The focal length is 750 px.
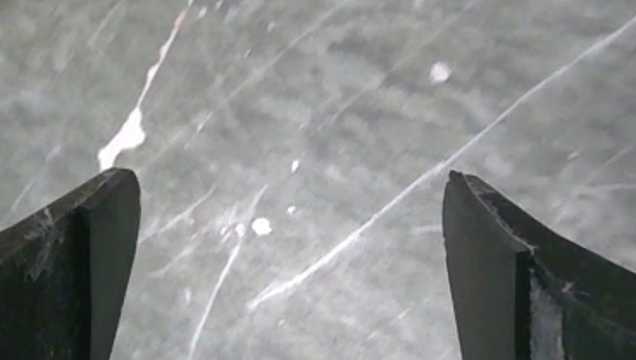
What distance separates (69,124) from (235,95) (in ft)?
0.310

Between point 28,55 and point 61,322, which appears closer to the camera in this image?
point 61,322

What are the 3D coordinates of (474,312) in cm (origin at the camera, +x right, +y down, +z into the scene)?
(2.5, 2.1, 12.3)

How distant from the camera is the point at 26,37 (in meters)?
0.371

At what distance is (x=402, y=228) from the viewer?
27.8 cm

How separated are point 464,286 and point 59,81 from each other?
282 mm

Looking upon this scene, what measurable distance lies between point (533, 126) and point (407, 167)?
0.048 meters

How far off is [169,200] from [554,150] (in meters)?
0.163

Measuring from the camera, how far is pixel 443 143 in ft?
0.889

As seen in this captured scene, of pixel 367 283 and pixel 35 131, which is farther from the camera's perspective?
pixel 35 131

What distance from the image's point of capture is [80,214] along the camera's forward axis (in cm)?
12.3

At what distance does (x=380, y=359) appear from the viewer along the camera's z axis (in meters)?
0.282

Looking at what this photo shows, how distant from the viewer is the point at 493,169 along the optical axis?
0.263 metres

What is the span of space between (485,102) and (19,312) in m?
0.198

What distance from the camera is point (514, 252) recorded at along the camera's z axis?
100 mm

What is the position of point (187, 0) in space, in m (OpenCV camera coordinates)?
(-0.058, -0.079, 0.325)

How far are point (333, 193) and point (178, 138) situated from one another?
7.8 centimetres

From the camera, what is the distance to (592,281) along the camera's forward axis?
0.090 metres

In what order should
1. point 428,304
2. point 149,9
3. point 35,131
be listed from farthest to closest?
point 35,131 → point 149,9 → point 428,304

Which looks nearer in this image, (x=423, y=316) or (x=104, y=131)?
(x=423, y=316)

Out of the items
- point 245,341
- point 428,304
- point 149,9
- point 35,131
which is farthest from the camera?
point 35,131

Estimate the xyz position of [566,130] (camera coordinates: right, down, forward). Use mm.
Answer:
(84, -17, 251)

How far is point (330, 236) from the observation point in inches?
11.49
